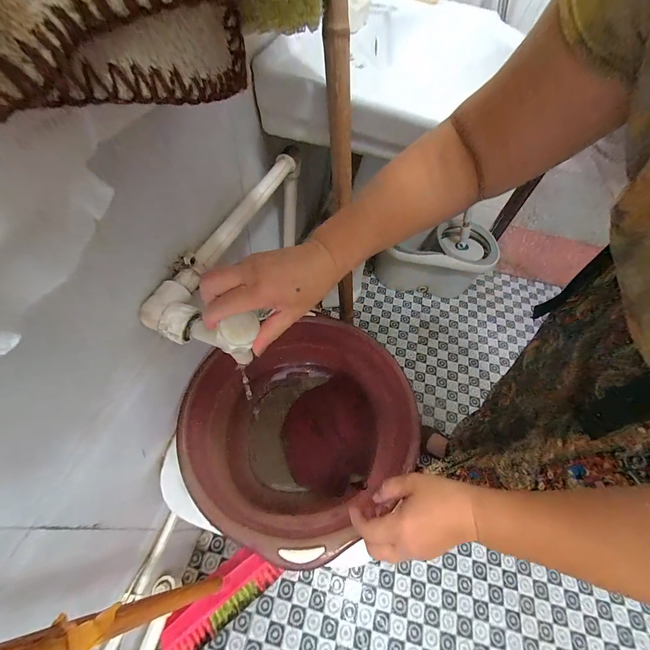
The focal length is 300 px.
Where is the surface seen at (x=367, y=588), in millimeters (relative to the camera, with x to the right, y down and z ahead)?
(103, 635, 727)

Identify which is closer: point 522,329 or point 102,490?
point 102,490

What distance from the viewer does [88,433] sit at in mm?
301

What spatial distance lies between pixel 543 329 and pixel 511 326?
79.7 centimetres

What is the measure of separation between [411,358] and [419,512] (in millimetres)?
828

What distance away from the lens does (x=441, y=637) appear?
2.241 feet

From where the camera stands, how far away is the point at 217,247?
0.375 metres

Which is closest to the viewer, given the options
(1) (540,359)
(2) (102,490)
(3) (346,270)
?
(3) (346,270)

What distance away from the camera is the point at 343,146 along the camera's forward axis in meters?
0.442

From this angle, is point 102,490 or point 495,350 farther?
point 495,350

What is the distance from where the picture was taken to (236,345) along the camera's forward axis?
0.906 ft

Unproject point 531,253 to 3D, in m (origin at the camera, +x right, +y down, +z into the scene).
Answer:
(1.026, -0.357, 1.502)

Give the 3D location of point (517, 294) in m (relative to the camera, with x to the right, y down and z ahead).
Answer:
(0.839, -0.132, 1.316)

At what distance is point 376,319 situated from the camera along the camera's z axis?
116.8cm

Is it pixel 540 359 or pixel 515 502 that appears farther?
pixel 540 359

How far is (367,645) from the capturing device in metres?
0.667

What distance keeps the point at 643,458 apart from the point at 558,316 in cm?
21.0

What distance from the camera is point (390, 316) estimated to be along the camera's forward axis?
1179 millimetres

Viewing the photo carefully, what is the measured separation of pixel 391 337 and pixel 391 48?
0.814 metres

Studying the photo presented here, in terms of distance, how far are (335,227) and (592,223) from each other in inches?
73.19

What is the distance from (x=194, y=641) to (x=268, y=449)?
14.37 inches

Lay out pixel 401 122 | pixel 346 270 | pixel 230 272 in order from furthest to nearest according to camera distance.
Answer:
1. pixel 401 122
2. pixel 346 270
3. pixel 230 272

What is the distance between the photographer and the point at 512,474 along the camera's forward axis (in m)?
0.509
